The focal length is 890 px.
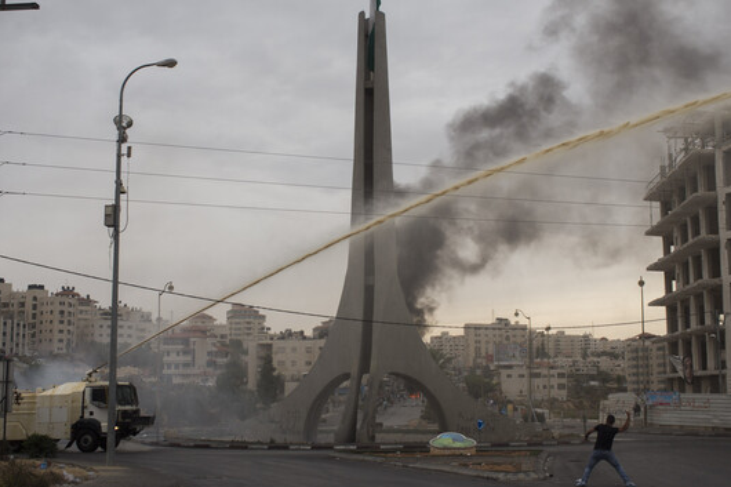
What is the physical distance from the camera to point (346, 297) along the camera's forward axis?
49.0m

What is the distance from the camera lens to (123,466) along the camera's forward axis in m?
23.0

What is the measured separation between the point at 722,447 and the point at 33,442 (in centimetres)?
2504

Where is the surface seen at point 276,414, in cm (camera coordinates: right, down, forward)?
(-491, 943, 4941)

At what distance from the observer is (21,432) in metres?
32.5

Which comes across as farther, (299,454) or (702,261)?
(702,261)

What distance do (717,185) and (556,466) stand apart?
44.3 meters

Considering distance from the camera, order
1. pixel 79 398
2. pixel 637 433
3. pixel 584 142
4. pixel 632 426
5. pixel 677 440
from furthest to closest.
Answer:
pixel 632 426 > pixel 637 433 > pixel 677 440 > pixel 79 398 > pixel 584 142

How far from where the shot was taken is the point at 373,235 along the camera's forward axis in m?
49.7

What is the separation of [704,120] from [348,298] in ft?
102

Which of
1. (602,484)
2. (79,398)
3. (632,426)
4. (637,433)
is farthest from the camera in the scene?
(632,426)

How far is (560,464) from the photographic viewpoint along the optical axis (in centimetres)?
2584

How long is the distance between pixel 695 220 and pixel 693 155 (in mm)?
7434

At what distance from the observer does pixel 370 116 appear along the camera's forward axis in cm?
5029

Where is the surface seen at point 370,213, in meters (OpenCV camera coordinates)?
(0.26, -1.66, 48.70)

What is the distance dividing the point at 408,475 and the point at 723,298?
48086 mm

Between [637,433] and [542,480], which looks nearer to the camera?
[542,480]

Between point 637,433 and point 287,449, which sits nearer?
point 287,449

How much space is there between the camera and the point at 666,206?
79.9 meters

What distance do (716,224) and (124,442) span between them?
157 feet

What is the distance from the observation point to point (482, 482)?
20.2 m

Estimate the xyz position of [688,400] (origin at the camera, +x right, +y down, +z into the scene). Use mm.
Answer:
(19474, 9460, 53998)

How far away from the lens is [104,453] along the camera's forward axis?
32.2 meters
